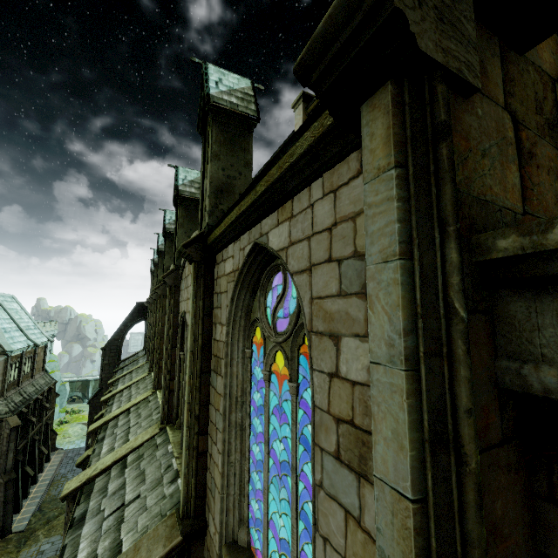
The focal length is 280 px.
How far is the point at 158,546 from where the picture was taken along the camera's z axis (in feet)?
18.9

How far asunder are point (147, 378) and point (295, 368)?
20.2 meters

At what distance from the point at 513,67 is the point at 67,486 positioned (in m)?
15.1

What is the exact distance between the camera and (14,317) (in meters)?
31.5

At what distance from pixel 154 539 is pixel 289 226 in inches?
285

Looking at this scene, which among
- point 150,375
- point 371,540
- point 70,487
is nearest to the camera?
point 371,540

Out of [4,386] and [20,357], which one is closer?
[4,386]

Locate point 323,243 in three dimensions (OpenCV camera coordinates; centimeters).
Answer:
(46, -36, 287)

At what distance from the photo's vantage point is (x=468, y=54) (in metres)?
1.59

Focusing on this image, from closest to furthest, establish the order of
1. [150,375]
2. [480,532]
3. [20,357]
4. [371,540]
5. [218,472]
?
[480,532]
[371,540]
[218,472]
[150,375]
[20,357]

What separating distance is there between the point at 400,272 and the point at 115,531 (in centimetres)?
961

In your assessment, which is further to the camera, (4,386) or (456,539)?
(4,386)

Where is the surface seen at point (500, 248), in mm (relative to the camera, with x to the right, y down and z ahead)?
(1118, -152, 1411)

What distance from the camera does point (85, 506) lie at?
8.62 m

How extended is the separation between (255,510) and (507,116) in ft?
22.7

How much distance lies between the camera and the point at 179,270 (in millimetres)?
12250

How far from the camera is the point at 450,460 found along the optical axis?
4.18 feet

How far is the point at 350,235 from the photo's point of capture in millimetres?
2527

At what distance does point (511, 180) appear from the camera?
1833 mm

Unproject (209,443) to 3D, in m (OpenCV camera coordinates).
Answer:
(-1.57, 3.71, 6.30)

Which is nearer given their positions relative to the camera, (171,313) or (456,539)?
(456,539)

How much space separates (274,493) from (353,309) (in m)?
5.58

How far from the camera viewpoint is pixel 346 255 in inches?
100
